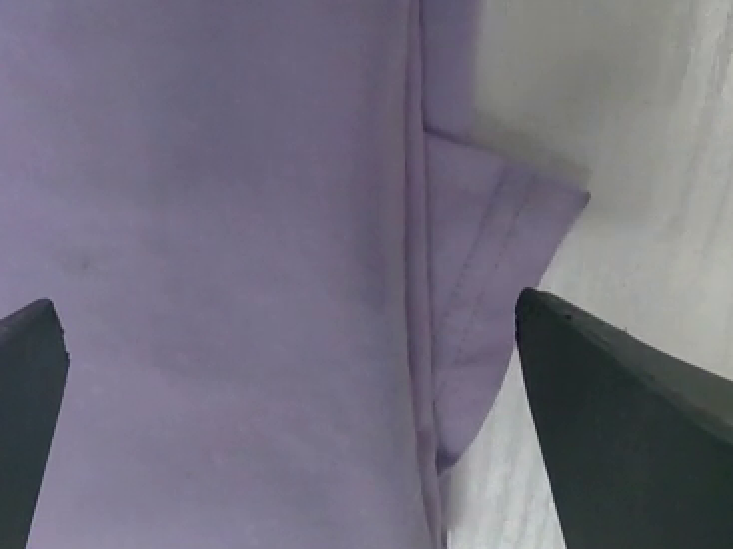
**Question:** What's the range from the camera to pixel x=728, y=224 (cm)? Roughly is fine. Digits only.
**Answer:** 19

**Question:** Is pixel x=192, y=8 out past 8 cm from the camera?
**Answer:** yep

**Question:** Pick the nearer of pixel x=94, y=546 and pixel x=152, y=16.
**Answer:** pixel x=152, y=16

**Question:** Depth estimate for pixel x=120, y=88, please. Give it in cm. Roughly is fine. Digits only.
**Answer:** 20

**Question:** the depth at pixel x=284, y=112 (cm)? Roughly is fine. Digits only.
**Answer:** 19

